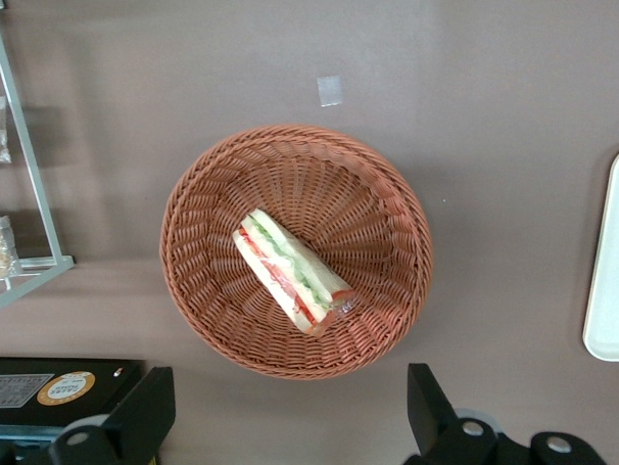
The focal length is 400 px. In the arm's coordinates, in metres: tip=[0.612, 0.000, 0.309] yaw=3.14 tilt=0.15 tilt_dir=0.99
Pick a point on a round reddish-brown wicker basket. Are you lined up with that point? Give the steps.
Round reddish-brown wicker basket: pixel (331, 189)
Going straight down, the gripper lands at: (327, 194)
Offset right in the image ≈ 0.004 m
Offset up in the image ≈ 0.006 m
Image right, in the arm's axes = (cos(yaw), sin(yaw)) = (cos(3.14), sin(3.14)) = (-1.000, 0.002)
Image up, in the arm's axes = (-sin(yaw), cos(yaw)) = (-0.002, -1.000)
Move = offset right · image right + offset up · image up = 0.004 · (-1.000, 0.002) + 0.006 · (-0.002, -1.000) = (-0.004, -0.006) m
Goal = tip + move = (0.612, 0.000) + (-0.004, -0.006) = (0.608, -0.006) m
Length of the move = √((-0.004)² + (-0.006)²) = 0.007 m
Lined up (within 0.02 m)? 0.007 < 0.02, so yes
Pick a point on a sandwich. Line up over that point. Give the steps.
Sandwich: pixel (311, 293)
Going straight down, the gripper lands at: (327, 194)
Offset right in the image ≈ -0.011 m
Offset up in the image ≈ -0.071 m
Image right, in the arm's axes = (cos(yaw), sin(yaw)) = (cos(3.14), sin(3.14)) = (-1.000, 0.002)
Image up, in the arm's axes = (-sin(yaw), cos(yaw)) = (-0.002, -1.000)
Move = offset right · image right + offset up · image up = -0.011 · (-1.000, 0.002) + (-0.071) · (-0.002, -1.000) = (0.011, 0.071) m
Goal = tip + move = (0.612, 0.000) + (0.011, 0.071) = (0.623, 0.071) m
Length of the move = √(0.011² + 0.071²) = 0.072 m
Already lined up (within 0.02 m)? 0.072 ≥ 0.02, so no
